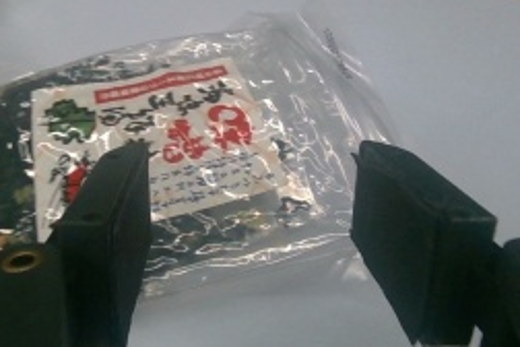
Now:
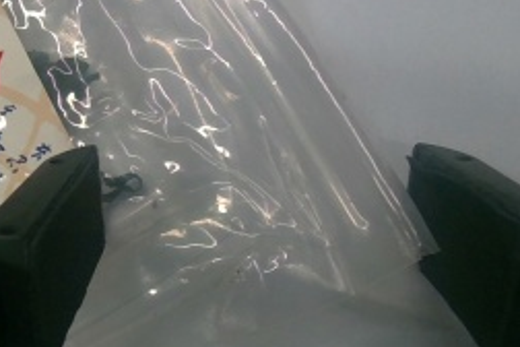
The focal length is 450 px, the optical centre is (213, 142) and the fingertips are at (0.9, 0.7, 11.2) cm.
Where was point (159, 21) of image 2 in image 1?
[331, 129]
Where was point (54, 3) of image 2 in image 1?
[280, 110]
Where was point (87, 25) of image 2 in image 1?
[294, 124]
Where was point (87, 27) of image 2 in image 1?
[294, 125]
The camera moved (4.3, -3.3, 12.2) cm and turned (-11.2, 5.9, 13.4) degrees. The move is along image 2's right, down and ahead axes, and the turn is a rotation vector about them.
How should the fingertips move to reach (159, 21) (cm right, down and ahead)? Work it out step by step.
Same point in image 1: (331, 129)
Lens distortion: small
With the camera's turn undone = (331, 129) rotated by (11.2, -5.9, -13.4) degrees = (269, 19)
Parallax in x = 269 - 159 = 110 px
Pixels from centre = 269 - 213 = 56 px
Depth = (focal length · move right - pixels from centre · move ahead) / parallax = (450 · 4.3 - 56 · 12.2) / 110 = (1935 - 683.2) / 110 = 1251.8 / 110 = 11.4 cm
Right of the camera = (x - centre x) · depth / focal length = (159 - 213) · 11.4 / 450 = -1.4 cm
Down from the camera = (y - centre y) · depth / focal length = (21 - 142) · 11.4 / 450 = -3.1 cm
From the fingertips = (right, down, depth) - fingertips = (-1.4, -3.1, 11.4) - (0.9, 0.7, 11.2) = (-2.3, -3.8, 0.2) cm
Would the fingertips close on that exact spot? no
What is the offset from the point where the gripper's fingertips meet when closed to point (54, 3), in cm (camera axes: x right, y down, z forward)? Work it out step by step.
Same point in image 1: (280, 110)
Lens distortion: small
With the camera's turn undone = (280, 110) rotated by (11.2, -5.9, -13.4) degrees = (215, 11)
Parallax in x = 215 - 54 = 161 px
Pixels from centre = 215 - 213 = 2 px
Depth = (focal length · move right - pixels from centre · move ahead) / parallax = (450 · 4.3 - 2 · 12.2) / 161 = (1935 - 24.4) / 161 = 1910.6 / 161 = 11.9 cm
Right of the camera = (x - centre x) · depth / focal length = (54 - 213) · 11.9 / 450 = -4.2 cm
Down from the camera = (y - centre y) · depth / focal length = (3 - 142) · 11.9 / 450 = -3.7 cm
From the fingertips = (right, down, depth) - fingertips = (-4.2, -3.7, 11.9) - (0.9, 0.7, 11.2) = (-5.1, -4.4, 0.7) cm
Would the fingertips close on that exact spot? no
